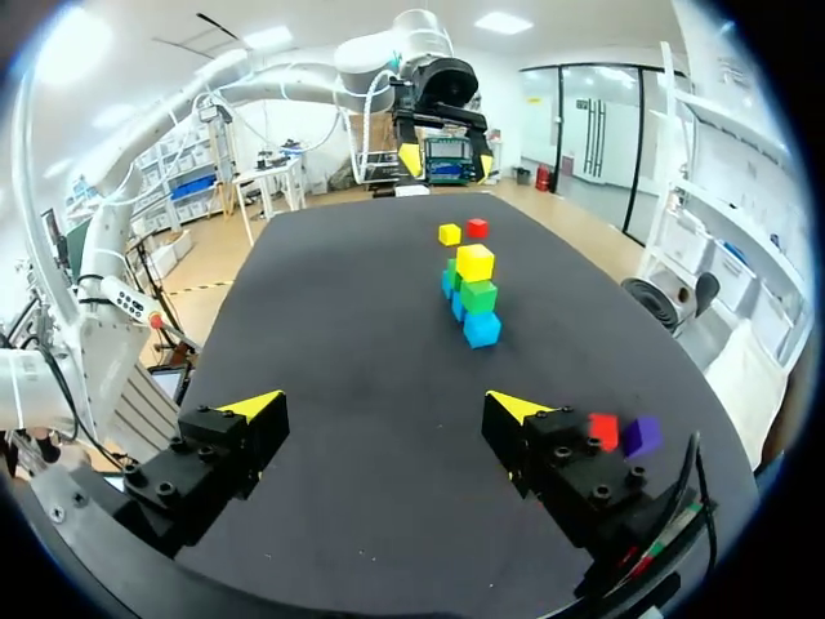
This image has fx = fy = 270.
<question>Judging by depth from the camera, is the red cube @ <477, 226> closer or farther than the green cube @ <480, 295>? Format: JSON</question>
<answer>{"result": "farther"}</answer>
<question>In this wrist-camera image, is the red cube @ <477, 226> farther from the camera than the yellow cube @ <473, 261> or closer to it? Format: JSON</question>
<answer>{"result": "farther"}</answer>
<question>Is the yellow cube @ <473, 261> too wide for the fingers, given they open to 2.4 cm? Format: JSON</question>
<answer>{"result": true}</answer>
